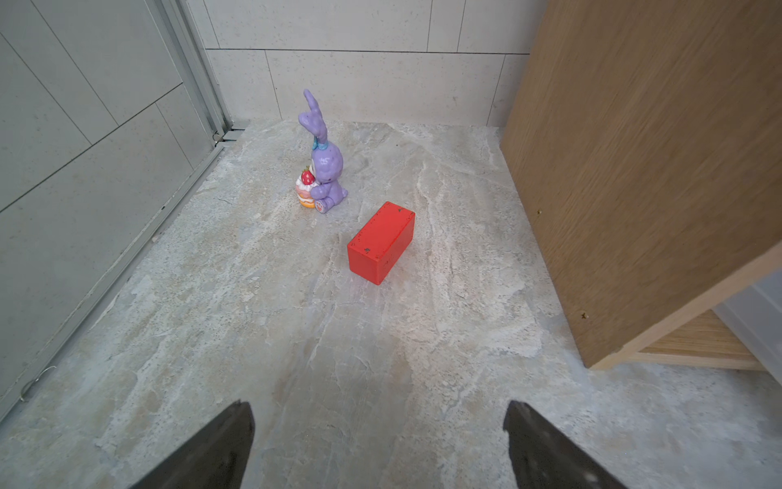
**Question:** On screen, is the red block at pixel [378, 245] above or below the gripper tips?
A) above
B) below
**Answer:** A) above

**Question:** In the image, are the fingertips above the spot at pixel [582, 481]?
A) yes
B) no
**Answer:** A) yes

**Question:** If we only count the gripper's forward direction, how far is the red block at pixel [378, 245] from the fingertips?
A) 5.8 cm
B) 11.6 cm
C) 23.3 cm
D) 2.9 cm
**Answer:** B) 11.6 cm

